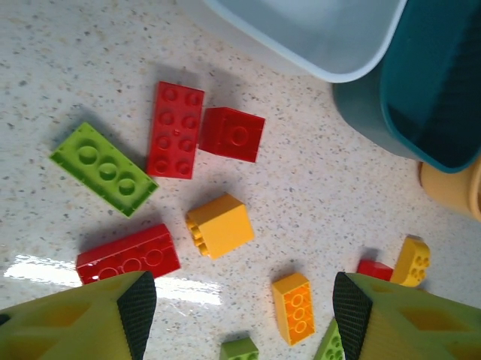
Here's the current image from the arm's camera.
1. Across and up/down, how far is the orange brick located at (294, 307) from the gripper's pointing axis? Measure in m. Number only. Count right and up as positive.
(0.048, -0.164)
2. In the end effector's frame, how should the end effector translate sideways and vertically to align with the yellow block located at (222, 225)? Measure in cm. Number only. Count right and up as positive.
(-1.6, -5.5)
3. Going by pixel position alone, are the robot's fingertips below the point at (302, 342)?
no
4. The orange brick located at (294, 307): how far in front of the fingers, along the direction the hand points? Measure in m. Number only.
0.126
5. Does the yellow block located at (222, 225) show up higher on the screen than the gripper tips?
yes
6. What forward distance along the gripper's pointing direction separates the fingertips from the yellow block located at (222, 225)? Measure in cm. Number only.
10.9
